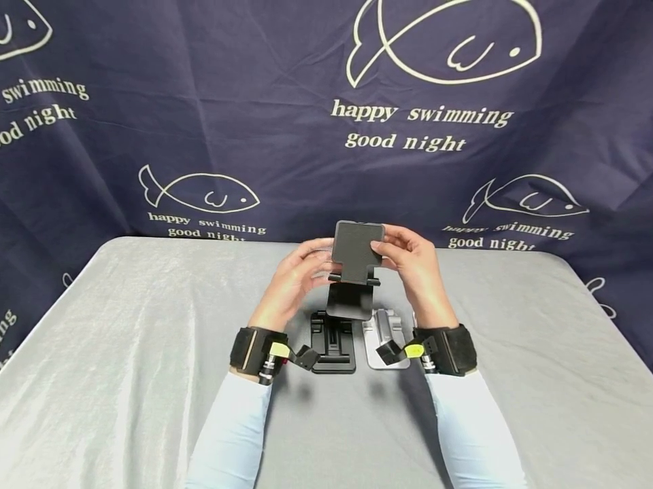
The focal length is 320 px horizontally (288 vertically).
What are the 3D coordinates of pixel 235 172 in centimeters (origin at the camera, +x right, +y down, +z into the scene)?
(-16.0, -14.1, 54.9)

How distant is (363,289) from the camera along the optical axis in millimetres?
514

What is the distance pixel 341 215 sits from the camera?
62.6cm

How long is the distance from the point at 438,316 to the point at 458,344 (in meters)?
0.038

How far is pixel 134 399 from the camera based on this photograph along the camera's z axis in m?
0.438

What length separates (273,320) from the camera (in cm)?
40.5

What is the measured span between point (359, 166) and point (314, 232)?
0.192 m

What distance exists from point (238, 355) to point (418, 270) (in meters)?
0.246

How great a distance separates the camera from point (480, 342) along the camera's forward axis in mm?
558

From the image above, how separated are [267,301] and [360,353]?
0.207 metres

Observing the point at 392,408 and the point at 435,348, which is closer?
the point at 435,348

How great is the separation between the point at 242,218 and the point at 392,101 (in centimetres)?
36.6

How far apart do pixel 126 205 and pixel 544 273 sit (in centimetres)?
90.0

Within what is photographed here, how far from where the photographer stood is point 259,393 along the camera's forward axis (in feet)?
1.200

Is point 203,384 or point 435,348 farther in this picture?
point 203,384

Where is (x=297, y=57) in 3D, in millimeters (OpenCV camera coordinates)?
(-37, -270, 410)

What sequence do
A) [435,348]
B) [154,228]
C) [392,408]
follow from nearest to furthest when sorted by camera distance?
1. [435,348]
2. [392,408]
3. [154,228]

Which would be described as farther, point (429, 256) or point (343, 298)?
point (343, 298)

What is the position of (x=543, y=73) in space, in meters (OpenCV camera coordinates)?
(0.284, -0.248, 0.432)

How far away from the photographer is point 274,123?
0.476 meters

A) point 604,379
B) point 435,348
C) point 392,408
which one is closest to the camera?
point 435,348

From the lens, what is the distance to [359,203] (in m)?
0.598

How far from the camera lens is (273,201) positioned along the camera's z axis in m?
0.601
